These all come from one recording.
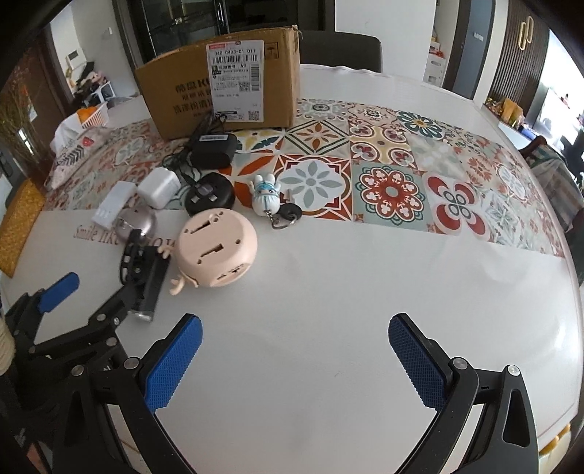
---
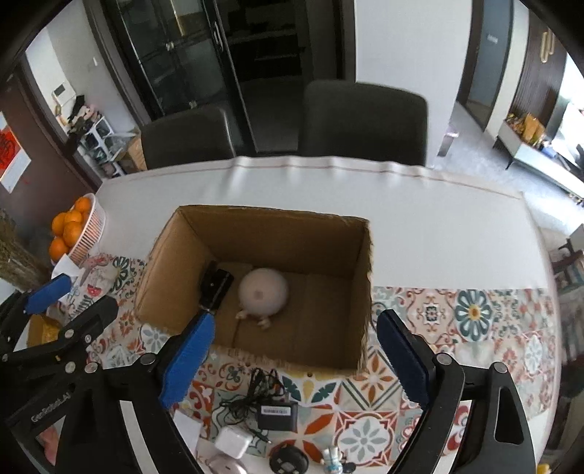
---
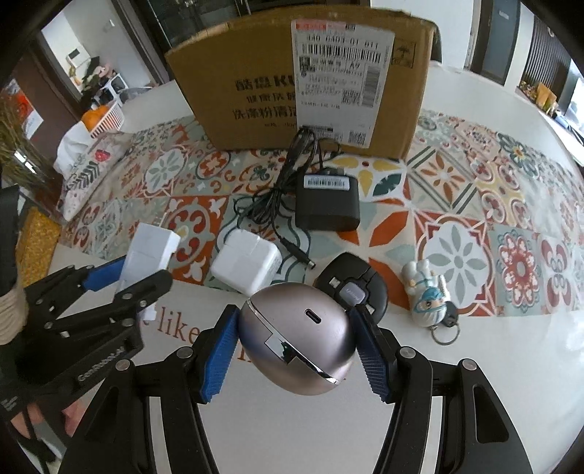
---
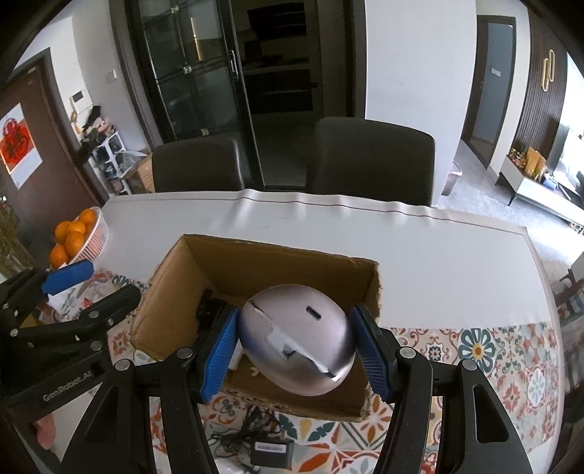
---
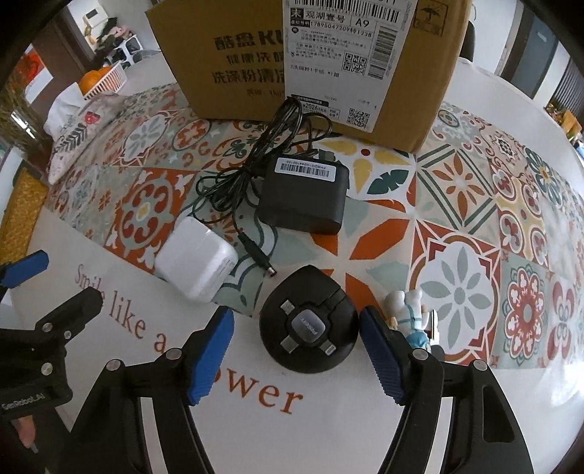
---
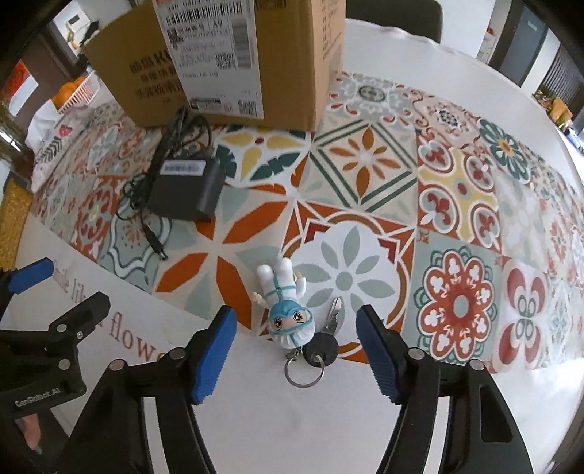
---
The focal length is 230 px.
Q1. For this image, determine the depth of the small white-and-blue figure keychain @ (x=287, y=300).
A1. 0.119 metres

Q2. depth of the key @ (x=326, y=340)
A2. 0.128 metres

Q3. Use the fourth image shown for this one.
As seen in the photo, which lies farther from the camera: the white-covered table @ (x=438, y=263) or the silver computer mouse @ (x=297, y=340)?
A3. the white-covered table

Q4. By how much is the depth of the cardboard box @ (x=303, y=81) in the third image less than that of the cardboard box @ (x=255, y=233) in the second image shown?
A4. 0.120 metres

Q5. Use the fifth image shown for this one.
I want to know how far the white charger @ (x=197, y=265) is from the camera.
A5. 0.125 metres

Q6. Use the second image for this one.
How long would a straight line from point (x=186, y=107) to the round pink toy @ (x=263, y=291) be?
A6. 1.655 metres

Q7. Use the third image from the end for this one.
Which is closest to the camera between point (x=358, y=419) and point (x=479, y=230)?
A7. point (x=358, y=419)

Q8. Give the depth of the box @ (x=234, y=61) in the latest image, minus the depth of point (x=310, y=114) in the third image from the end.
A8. -2.650 metres

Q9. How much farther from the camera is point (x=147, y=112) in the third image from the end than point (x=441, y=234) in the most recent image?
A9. 1.035 metres

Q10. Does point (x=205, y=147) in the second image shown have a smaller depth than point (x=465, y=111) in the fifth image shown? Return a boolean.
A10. false

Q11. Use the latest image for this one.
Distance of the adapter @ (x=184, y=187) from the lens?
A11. 0.138 metres

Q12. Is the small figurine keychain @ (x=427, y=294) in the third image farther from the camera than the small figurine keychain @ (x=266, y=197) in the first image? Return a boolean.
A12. false

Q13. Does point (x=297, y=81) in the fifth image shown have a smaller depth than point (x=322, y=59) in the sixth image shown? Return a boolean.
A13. false

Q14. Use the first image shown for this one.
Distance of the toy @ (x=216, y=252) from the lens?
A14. 0.162 metres

